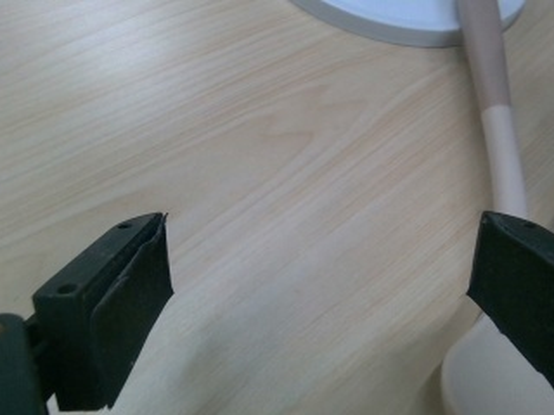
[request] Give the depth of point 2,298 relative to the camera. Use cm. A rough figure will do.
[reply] It's roughly 15 cm from the lens.
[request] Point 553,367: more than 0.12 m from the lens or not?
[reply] no
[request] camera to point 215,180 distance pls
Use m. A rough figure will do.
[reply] Depth: 0.18 m.
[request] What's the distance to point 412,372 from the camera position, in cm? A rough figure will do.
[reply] Looks like 15 cm.
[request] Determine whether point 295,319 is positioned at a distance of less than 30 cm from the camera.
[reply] yes
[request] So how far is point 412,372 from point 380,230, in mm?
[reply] That's roughly 62 mm.
